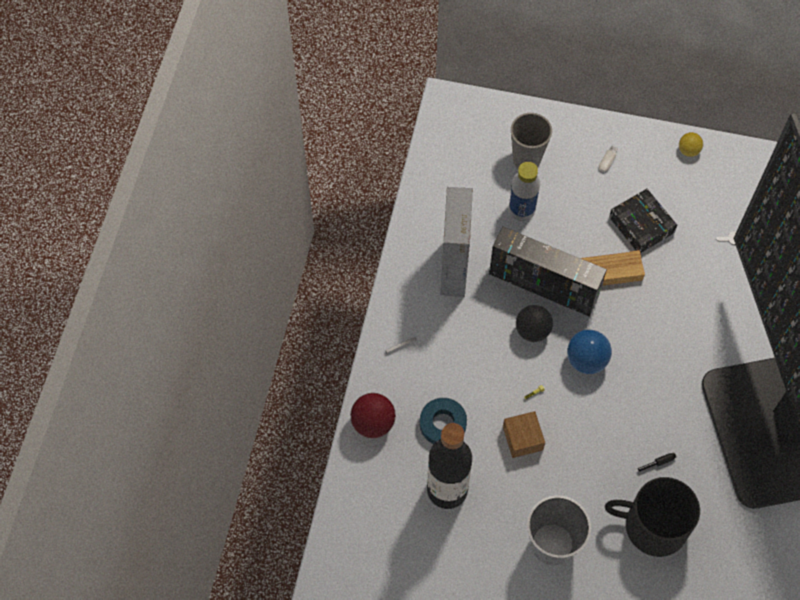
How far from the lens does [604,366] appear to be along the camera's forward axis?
2.012 meters

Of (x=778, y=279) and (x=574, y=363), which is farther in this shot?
(x=574, y=363)

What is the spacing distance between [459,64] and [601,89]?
0.260 meters

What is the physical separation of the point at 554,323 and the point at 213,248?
0.532m

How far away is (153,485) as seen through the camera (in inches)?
77.67

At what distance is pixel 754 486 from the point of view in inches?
77.18

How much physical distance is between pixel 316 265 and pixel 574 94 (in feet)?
2.298

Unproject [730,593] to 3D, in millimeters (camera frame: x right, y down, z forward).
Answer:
(463, 411, 1903)

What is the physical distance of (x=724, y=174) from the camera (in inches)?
86.62

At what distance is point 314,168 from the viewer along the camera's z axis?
2.966 metres

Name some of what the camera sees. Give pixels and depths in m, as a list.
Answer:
- bottle [449, 468]: 1.817 m
- cup [530, 138]: 2.197 m

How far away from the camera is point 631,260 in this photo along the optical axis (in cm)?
210.8

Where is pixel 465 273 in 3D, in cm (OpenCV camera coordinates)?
(9.8, -4.0, 203.2)

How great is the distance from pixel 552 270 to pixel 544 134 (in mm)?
265

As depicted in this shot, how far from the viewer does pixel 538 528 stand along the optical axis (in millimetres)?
1933

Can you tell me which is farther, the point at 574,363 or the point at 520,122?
the point at 520,122

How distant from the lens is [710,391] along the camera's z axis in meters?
2.025
